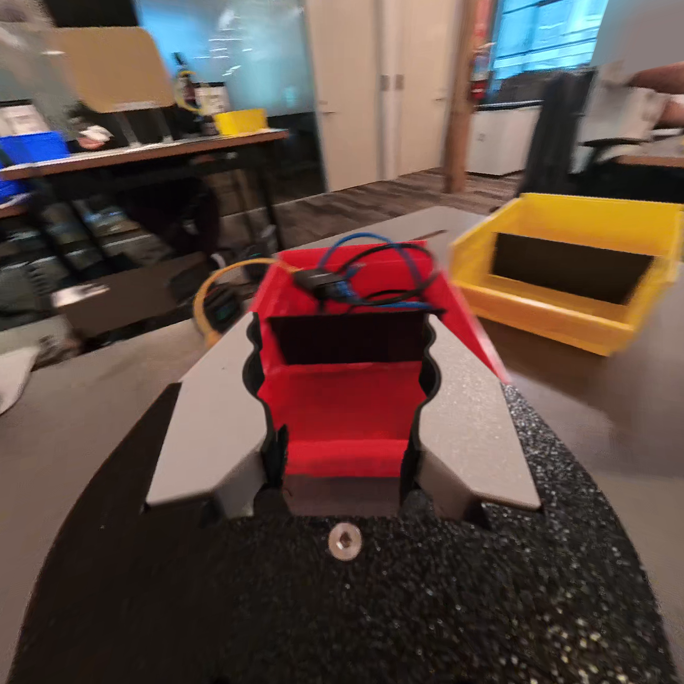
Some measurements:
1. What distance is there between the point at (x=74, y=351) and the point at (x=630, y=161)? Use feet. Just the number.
6.7
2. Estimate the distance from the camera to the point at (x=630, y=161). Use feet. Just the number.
4.1
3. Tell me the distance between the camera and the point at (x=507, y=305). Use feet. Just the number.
1.2
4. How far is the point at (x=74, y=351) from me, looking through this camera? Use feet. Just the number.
1.5
